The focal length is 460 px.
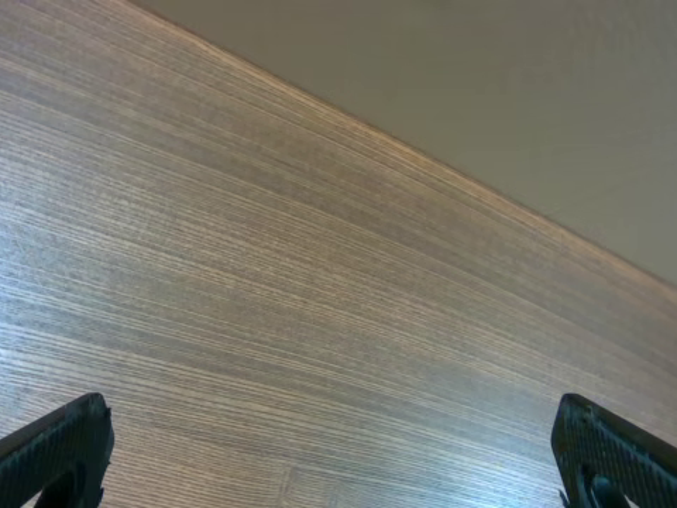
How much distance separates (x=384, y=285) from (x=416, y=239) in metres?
0.06

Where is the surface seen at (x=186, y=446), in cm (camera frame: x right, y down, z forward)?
(-9.4, 11.9, 28.0)

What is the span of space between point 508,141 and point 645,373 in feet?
0.92

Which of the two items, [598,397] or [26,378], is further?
[598,397]

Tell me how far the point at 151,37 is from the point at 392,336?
30.1 centimetres

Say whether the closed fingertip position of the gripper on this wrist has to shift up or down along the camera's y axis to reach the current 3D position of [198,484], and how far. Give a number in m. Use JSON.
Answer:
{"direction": "down", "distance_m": 0.106}

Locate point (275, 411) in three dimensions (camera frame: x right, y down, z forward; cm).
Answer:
(-4.2, 10.6, 30.7)

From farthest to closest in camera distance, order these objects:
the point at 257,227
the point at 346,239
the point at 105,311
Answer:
1. the point at 346,239
2. the point at 257,227
3. the point at 105,311

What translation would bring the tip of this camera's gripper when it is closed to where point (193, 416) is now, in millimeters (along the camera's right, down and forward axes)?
(-90, 69, 192)

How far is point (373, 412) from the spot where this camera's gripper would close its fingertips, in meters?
0.25

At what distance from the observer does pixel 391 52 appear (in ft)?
1.12

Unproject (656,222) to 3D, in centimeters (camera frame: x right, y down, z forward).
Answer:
(30.4, -3.0, 43.5)

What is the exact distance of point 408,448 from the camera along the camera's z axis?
1.103 feet

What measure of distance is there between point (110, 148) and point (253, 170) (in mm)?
101

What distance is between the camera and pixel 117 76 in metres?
0.34

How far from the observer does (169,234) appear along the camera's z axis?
0.32 m

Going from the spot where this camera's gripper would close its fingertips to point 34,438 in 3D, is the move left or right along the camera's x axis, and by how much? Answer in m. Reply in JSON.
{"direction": "left", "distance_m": 0.048}

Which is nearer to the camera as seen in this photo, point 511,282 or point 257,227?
point 257,227

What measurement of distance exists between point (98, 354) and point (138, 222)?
9.0 centimetres

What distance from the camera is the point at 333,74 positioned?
0.37 meters

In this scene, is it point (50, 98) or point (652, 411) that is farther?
point (652, 411)

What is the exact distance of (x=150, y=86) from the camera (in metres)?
0.34

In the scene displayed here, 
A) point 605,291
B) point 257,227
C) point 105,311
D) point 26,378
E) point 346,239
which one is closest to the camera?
point 26,378

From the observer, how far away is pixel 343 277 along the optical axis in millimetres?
358

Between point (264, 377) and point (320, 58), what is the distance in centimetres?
24.7

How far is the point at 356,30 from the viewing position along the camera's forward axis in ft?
1.08

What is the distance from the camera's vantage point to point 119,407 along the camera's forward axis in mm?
273
